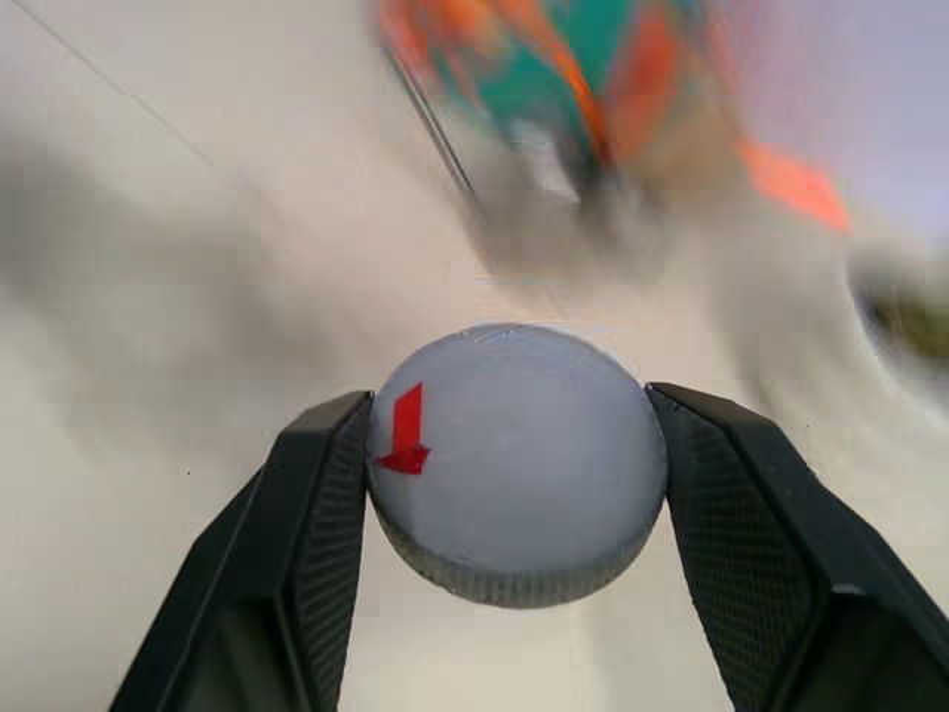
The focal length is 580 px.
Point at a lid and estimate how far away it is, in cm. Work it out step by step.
Pixel: (513, 462)
Edge pixels: (368, 455), (667, 478)
Apparent size = √((667 - 368)² + (478 - 455)²) = 300 px
Real size ≈ 4.7 cm
Distance = focal length · real size / apparent size = 580 · 4.7 / 300 = 9.1 cm
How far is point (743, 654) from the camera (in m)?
0.068
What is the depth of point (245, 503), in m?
0.068
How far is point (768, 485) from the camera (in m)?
0.065
